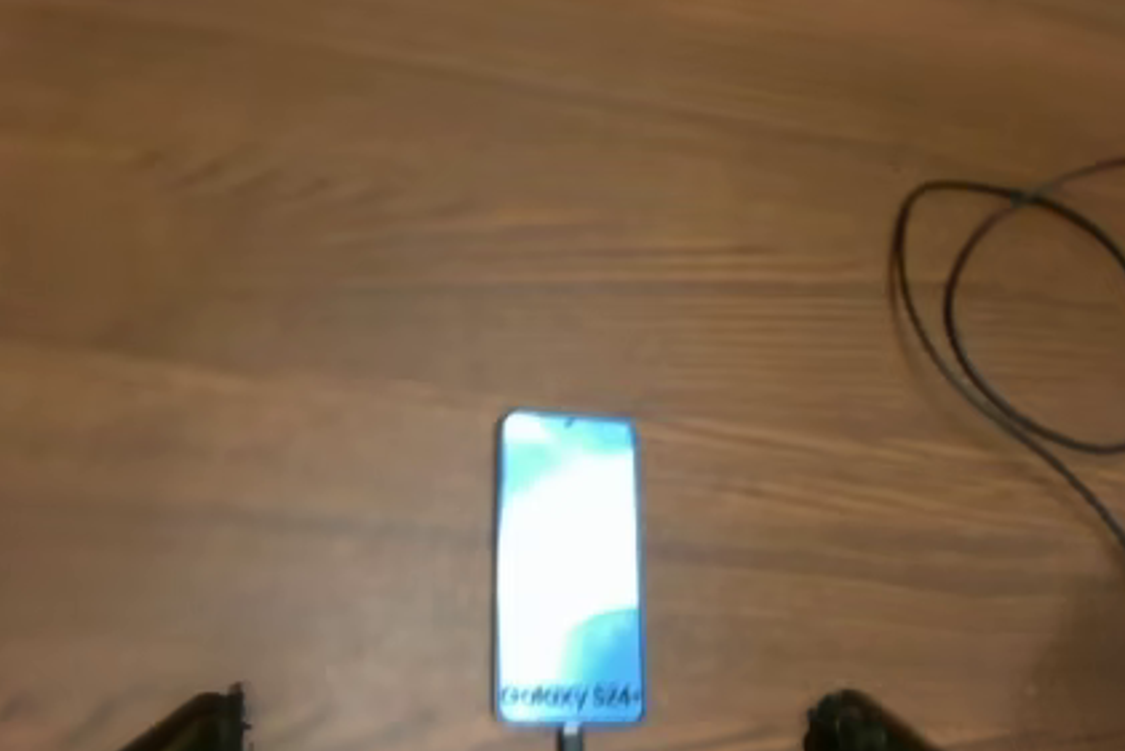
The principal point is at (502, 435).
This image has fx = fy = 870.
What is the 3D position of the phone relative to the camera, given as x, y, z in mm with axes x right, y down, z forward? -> 35, 84, 436
